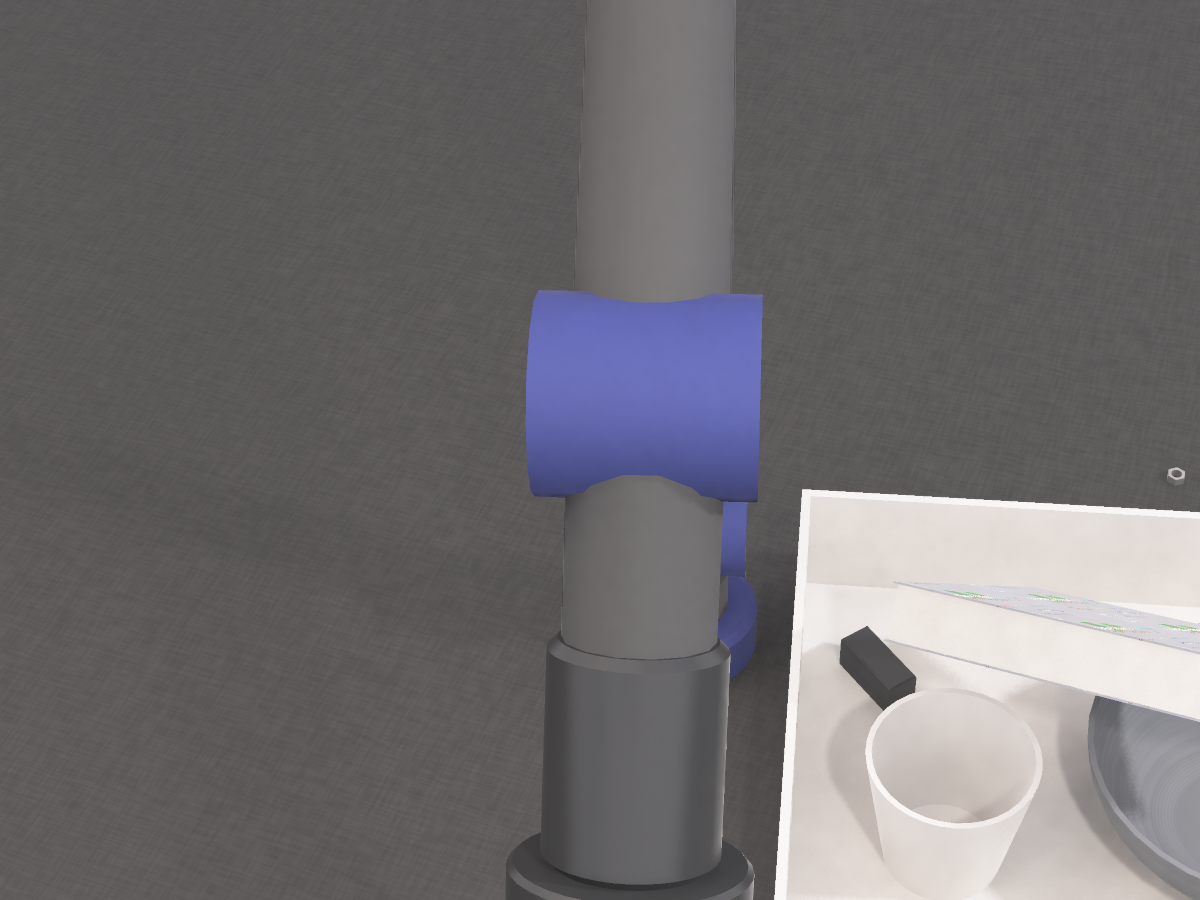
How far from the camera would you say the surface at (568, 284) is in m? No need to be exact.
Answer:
1.5
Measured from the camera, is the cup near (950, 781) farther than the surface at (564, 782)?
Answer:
Yes.
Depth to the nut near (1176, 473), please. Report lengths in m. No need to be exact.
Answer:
1.3
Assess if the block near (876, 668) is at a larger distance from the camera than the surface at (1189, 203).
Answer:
No.
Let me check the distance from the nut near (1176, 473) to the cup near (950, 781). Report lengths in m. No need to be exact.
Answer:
0.3
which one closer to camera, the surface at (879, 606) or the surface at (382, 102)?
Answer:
surface at (879, 606)
